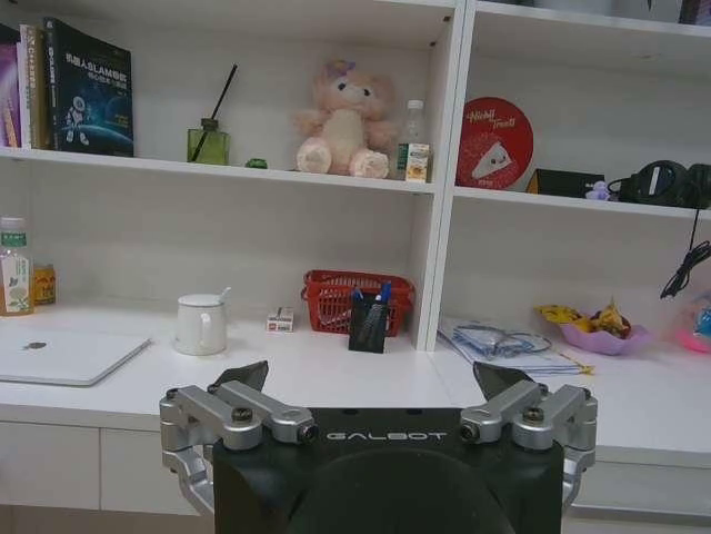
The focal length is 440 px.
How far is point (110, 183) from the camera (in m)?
1.09
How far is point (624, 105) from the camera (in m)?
1.08
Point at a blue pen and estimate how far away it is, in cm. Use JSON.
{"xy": [382, 293], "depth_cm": 90.1}
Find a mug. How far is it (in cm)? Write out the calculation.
Position in the image: (202, 324)
Endpoints: (200, 355), (202, 294)
Apparent size = sqrt((202 - 200)^2 + (355 - 294)^2) = 61 px
Actual size ≈ 11.2 cm
Depth = focal length * actual size / apparent size = 440 * 11.2 / 61 = 80.8 cm
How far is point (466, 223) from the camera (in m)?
1.12
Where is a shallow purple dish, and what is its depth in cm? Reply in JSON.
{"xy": [600, 334], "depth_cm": 96.8}
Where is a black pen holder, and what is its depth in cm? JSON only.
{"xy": [368, 325], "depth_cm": 87.7}
